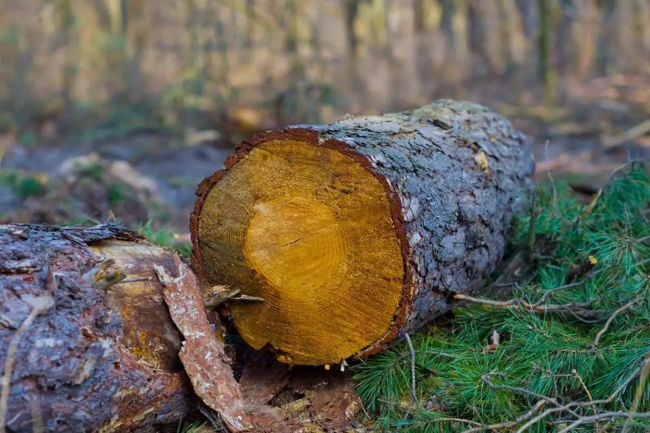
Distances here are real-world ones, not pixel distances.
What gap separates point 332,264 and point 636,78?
12185 mm

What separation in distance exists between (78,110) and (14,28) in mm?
2919

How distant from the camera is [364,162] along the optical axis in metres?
2.28

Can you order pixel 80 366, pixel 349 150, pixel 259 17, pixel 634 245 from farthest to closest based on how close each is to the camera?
pixel 259 17
pixel 634 245
pixel 349 150
pixel 80 366

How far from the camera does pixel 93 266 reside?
205 centimetres

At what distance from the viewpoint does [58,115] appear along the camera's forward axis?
38.9ft

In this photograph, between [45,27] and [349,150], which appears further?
[45,27]

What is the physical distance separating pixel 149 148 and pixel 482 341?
779cm

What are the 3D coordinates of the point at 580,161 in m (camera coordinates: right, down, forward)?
(3.46, -0.75, 7.31)

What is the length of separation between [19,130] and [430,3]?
10.9 metres

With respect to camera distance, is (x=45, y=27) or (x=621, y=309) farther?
(x=45, y=27)

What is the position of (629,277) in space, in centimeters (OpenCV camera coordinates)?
(154, 31, 274)

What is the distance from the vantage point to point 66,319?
6.02 feet

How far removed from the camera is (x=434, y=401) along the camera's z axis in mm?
2352

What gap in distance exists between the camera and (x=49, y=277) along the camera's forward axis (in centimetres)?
184

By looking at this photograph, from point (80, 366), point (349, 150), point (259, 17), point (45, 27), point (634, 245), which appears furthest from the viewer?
point (45, 27)

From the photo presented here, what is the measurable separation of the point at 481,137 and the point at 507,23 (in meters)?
13.0

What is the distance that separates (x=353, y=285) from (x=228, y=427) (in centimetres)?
77

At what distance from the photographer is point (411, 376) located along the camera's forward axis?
244 cm

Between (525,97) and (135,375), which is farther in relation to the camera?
(525,97)

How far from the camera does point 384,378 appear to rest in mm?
2439

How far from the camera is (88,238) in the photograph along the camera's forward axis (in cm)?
219

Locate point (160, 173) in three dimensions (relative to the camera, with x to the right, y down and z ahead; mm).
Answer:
(-2409, -631, 7910)
